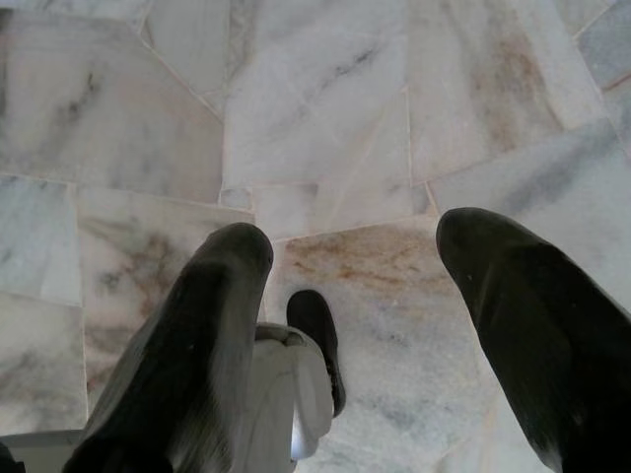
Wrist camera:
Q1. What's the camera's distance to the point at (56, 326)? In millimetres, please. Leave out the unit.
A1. 681

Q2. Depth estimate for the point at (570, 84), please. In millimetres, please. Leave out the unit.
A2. 663

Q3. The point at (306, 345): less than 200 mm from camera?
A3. No.

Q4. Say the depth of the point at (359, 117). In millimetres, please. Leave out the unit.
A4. 681

